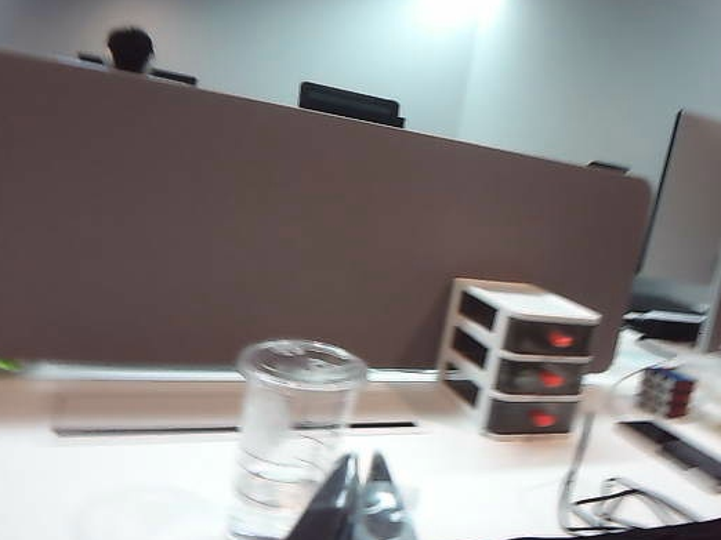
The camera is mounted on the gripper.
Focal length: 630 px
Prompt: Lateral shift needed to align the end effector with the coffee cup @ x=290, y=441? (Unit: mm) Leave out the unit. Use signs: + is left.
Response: +85

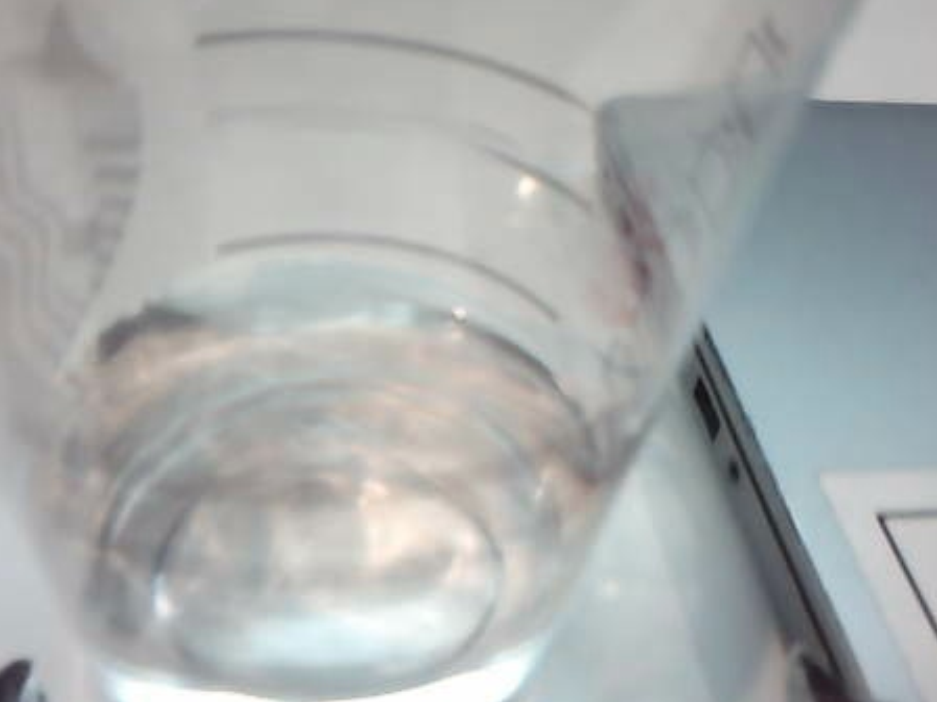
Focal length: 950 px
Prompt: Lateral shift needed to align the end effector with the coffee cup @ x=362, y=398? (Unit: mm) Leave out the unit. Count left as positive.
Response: +18

